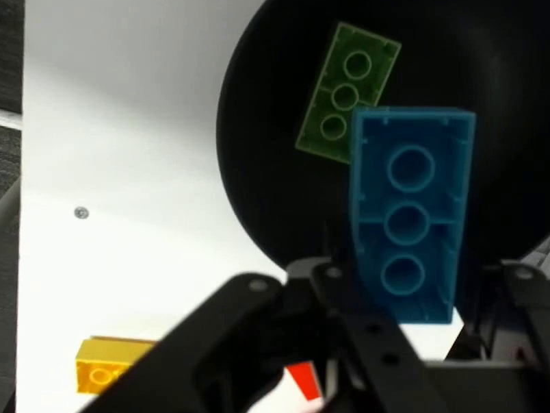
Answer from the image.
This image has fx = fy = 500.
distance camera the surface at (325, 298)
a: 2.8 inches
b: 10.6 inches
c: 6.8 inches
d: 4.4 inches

d

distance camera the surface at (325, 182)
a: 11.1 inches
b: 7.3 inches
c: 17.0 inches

a

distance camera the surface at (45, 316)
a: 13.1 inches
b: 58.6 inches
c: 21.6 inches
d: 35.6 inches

a

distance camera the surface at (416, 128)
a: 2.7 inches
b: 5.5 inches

b

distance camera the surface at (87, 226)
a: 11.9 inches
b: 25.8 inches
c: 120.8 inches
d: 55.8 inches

a

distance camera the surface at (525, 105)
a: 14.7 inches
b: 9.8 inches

b

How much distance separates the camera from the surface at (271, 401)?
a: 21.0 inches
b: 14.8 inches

b

